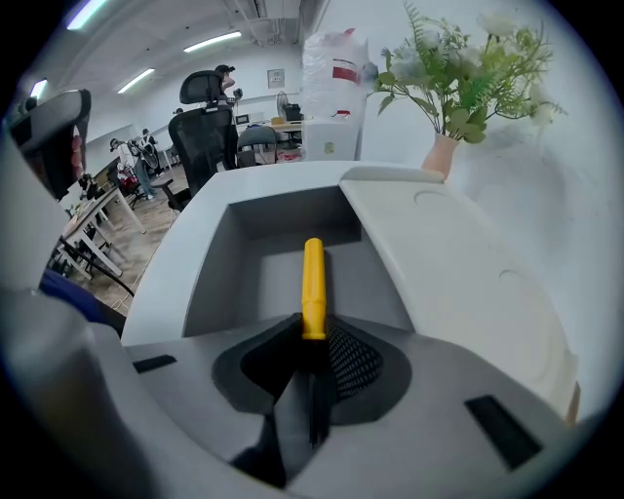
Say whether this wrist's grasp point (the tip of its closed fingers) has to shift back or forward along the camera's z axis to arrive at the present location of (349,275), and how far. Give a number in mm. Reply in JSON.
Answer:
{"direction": "forward", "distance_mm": 26}

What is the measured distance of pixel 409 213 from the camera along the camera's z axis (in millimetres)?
100

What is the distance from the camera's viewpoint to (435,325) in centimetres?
5.1

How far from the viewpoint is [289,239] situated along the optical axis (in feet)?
0.547

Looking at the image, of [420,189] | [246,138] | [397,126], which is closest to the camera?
[420,189]

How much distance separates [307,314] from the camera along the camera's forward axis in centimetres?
10.7

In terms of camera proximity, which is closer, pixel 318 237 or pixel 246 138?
pixel 318 237

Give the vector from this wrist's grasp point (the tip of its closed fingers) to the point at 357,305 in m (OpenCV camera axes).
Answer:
(0.042, -0.003, 0.007)

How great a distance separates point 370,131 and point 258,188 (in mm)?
659

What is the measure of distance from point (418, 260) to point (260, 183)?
0.317m

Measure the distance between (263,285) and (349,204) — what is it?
0.400ft

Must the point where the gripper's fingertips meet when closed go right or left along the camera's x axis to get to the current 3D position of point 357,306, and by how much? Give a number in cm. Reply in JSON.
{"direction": "right", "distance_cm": 4.2}

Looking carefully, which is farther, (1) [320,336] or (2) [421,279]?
(1) [320,336]

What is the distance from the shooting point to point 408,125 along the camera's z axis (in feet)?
1.172

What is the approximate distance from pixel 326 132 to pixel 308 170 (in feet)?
1.684

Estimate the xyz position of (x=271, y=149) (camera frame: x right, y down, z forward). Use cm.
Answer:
(-49.7, -110.9, 150.0)

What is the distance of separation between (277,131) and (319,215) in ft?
6.728

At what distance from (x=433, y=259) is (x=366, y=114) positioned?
0.862 meters

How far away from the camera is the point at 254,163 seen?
4.379ft

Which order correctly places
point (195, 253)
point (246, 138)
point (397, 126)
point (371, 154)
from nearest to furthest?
1. point (195, 253)
2. point (397, 126)
3. point (371, 154)
4. point (246, 138)

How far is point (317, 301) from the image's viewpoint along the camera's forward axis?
0.111 m

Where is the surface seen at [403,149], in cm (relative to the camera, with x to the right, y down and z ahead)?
(31.0, -33.5, 41.7)

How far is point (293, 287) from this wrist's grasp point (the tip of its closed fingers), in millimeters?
29

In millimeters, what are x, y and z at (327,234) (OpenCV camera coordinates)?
(15, -13, 168)

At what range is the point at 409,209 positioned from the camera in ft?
0.341

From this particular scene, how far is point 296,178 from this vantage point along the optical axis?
30.6 cm

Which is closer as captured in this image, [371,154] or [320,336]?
[320,336]
